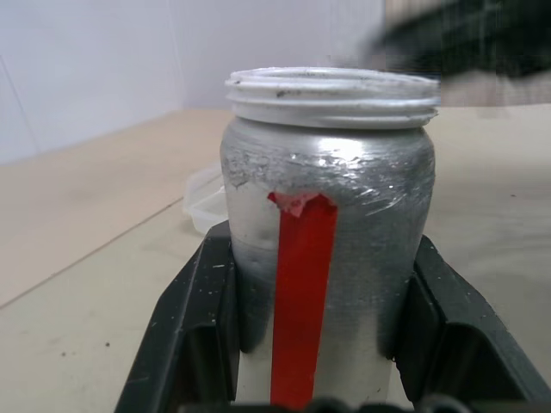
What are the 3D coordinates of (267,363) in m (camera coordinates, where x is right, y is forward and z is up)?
(-0.002, 0.074, -0.034)

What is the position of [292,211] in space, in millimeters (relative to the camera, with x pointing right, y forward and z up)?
(3, 58, -1)

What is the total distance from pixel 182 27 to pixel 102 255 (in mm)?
726

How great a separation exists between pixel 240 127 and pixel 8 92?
24.39 inches

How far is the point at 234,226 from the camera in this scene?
6.8cm

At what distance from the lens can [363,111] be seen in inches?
2.19

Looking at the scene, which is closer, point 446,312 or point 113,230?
point 446,312

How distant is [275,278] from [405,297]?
28 mm

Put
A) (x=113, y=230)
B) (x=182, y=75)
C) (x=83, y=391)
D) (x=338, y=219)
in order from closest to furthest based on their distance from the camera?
(x=338, y=219) → (x=83, y=391) → (x=113, y=230) → (x=182, y=75)

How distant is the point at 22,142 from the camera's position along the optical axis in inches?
20.87

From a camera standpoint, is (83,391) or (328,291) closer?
(328,291)

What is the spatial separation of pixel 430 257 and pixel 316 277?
1.17 inches

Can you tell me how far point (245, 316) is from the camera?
0.073 m

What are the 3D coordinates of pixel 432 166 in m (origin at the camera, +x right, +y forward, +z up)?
(0.030, 0.064, 0.008)

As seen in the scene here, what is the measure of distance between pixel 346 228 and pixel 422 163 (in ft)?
0.061

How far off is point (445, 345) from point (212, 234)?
0.174ft

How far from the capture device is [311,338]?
66mm

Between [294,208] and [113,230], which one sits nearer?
[294,208]

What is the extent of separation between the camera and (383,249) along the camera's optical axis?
6.0 cm

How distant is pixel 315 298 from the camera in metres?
0.062

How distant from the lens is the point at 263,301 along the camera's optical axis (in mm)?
68

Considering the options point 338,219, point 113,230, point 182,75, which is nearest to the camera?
point 338,219

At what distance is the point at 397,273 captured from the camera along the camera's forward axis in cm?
6.4
